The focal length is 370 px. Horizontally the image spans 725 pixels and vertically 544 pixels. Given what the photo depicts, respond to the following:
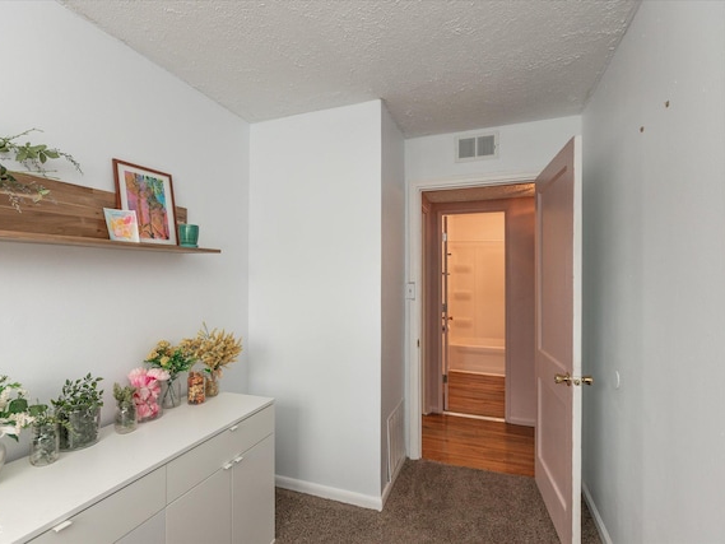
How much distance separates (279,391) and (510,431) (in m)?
2.24

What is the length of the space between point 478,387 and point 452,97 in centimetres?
366

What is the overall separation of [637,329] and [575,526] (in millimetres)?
983

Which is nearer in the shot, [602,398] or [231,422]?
[231,422]

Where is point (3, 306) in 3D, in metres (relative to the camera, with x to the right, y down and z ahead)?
(-1.26, 0.12, 1.25)

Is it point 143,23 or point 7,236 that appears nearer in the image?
point 7,236

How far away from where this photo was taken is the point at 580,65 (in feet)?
6.36

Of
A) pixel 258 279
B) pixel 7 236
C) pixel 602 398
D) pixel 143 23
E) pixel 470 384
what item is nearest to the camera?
pixel 7 236

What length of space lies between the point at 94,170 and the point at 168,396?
1.09 meters

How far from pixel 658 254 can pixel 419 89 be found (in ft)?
4.81

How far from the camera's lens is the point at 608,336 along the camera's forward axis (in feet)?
6.36

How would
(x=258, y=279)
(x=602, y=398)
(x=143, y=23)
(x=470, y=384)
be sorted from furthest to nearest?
(x=470, y=384) → (x=258, y=279) → (x=602, y=398) → (x=143, y=23)

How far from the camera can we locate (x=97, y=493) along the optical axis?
1040 millimetres

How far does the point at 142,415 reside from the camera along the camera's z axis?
5.13 feet

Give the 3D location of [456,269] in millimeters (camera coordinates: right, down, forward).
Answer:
(1452, -37, 5740)

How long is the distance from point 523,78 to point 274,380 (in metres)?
2.38

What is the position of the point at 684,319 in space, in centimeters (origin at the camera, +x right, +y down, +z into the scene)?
(102, 15, 120)

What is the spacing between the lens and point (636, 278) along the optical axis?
1596mm

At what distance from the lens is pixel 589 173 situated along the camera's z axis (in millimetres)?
2237

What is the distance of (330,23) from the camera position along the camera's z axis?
5.13ft

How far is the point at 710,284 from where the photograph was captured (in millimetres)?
1052

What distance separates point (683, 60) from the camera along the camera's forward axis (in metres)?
1.20

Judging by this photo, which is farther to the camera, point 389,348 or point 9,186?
point 389,348
